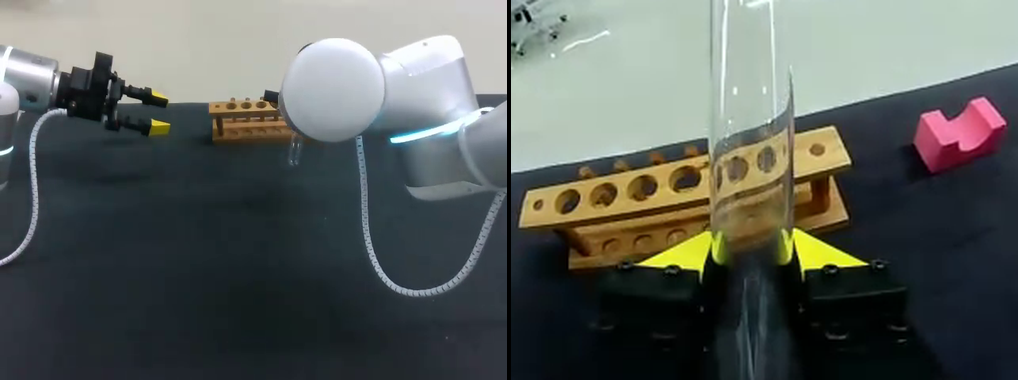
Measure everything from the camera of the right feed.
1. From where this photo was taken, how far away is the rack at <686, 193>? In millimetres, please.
222 mm
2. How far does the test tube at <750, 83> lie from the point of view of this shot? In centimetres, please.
9.6 cm
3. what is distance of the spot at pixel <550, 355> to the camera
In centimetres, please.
23.4 cm
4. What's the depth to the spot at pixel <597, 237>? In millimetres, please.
288 mm
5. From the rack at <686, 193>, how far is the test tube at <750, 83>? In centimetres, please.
13.8 cm
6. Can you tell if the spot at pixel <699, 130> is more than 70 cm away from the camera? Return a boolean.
true
